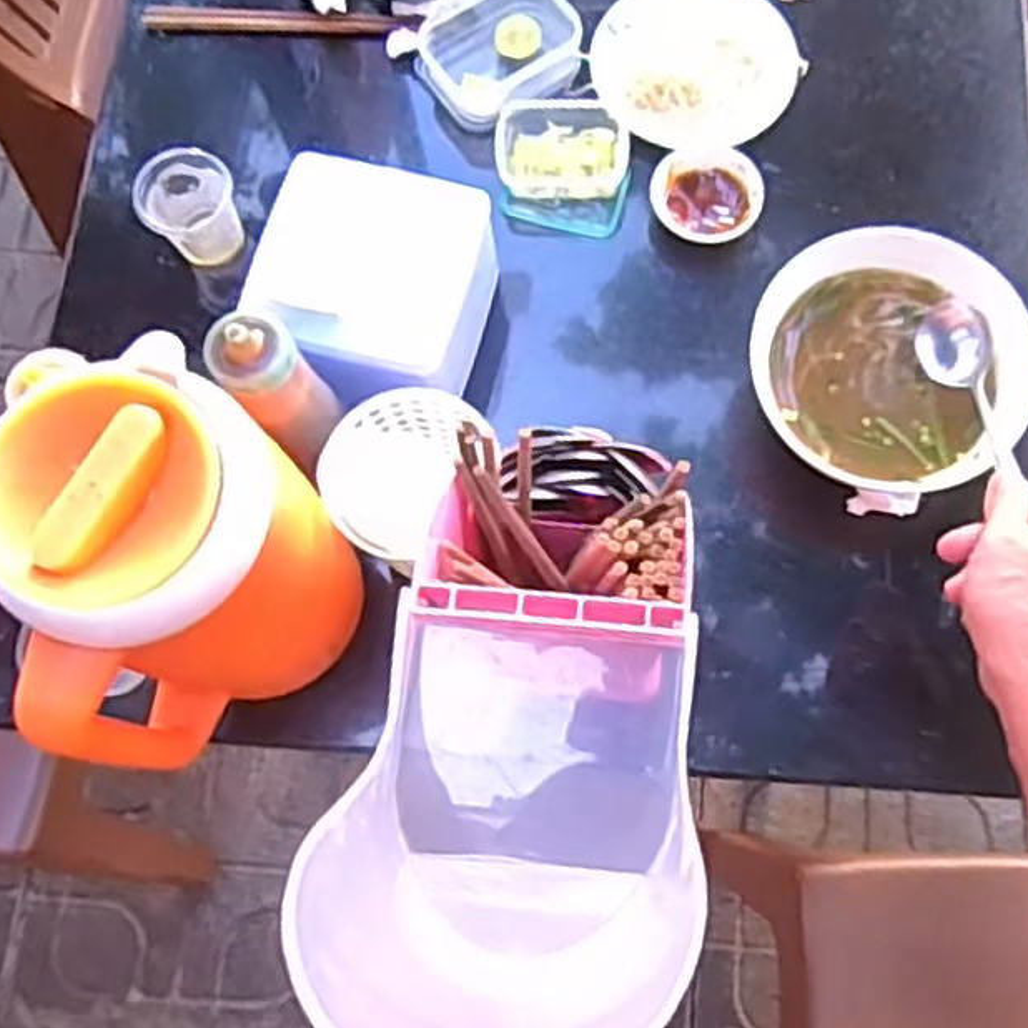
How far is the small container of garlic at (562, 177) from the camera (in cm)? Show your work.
Edges: (562, 97), (562, 234)
Actual size ≈ 9.8 cm
Apparent size = 234 - 97 = 137 px
Focal length ≈ 1070 px
Distance from the camera = focal length * actual size / apparent size = 1070 * 9.8 / 137 = 76.5 cm
